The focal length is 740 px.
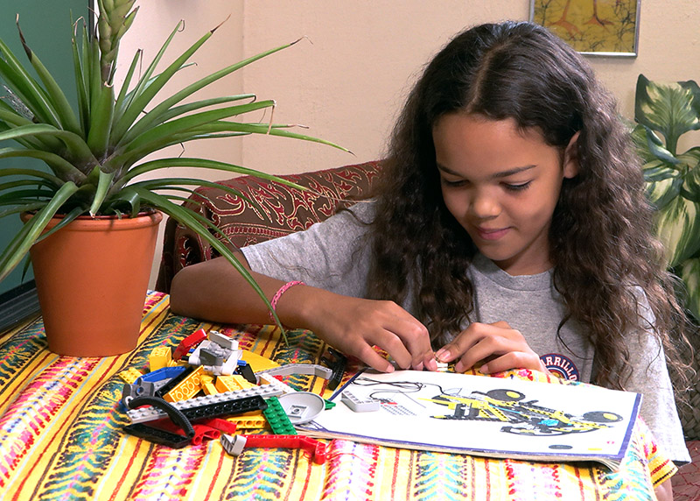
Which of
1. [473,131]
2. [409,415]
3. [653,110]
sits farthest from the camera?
[653,110]

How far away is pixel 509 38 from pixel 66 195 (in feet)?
2.43

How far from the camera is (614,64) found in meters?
2.65

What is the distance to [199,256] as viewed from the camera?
1.44 meters

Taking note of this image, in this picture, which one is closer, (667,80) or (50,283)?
(50,283)

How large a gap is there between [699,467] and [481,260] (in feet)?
3.48

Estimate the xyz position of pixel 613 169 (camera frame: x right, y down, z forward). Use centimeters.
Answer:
(44, -14, 124)

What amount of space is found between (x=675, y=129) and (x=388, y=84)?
101 cm

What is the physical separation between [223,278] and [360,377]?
0.33 m

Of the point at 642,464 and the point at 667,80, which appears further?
the point at 667,80

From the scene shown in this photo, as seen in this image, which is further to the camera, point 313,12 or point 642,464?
point 313,12

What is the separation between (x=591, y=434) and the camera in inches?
26.3

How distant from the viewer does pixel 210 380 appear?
29.3 inches

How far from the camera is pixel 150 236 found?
34.2 inches

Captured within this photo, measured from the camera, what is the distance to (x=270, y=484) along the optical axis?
582 millimetres

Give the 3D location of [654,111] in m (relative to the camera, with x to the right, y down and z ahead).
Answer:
(1.02, -0.46, 2.47)

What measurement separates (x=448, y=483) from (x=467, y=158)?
575 mm

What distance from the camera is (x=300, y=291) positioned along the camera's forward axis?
1013 mm

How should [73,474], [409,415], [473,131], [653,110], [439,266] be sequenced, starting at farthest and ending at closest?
[653,110] > [439,266] > [473,131] > [409,415] > [73,474]

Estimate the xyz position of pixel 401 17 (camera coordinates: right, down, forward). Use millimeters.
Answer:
(185, -842, 2668)

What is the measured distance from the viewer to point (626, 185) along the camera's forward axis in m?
1.29

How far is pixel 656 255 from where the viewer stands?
1.35 meters

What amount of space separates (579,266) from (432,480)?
2.35 ft
